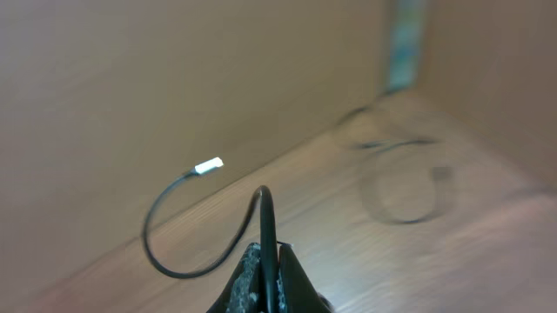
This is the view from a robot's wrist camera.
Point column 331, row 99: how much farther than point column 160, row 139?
5.2 inches

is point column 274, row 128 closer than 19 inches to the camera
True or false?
false

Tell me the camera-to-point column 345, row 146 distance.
28.2 inches

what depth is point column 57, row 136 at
18.5 inches

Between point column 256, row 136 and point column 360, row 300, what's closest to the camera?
point column 360, row 300

